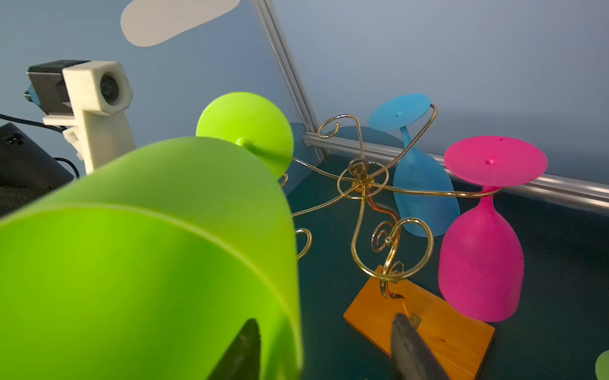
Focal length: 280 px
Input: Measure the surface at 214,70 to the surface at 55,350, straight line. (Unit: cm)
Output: 75.3 cm
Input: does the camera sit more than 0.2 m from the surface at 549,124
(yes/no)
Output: yes
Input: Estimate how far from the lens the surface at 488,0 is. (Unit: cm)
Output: 41.4 cm
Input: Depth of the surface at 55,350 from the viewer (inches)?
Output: 4.2 in
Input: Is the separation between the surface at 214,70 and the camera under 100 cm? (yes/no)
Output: yes
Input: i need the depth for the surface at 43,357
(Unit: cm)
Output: 10.5 cm
